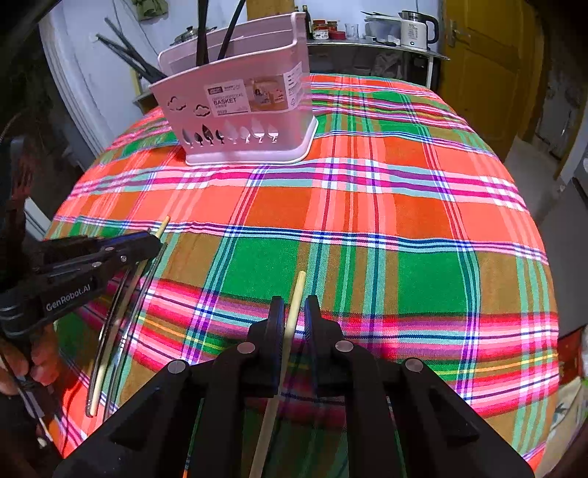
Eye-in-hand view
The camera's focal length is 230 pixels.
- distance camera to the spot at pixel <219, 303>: 13.4 centimetres.
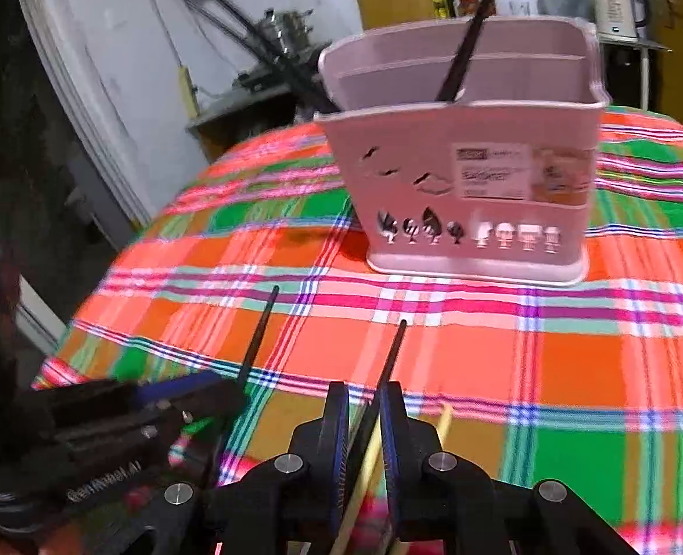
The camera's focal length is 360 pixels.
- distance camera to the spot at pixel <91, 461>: 8.8 centimetres.
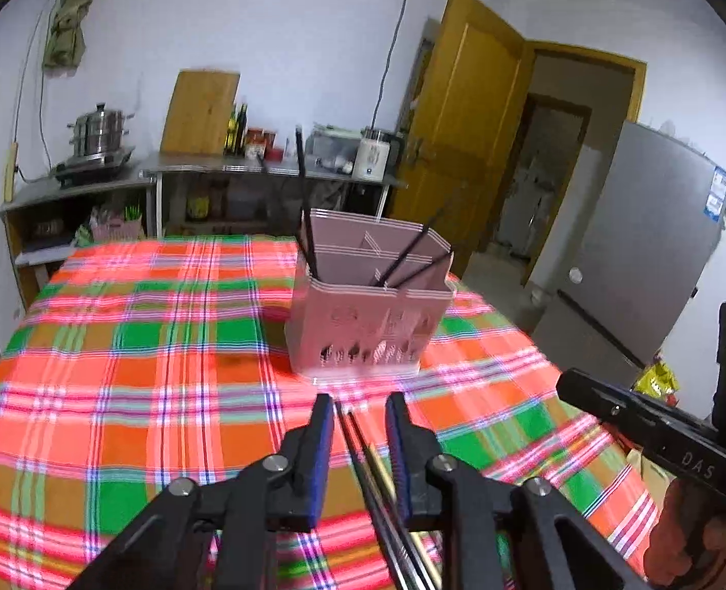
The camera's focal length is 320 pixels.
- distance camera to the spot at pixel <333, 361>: 30.3 centimetres.
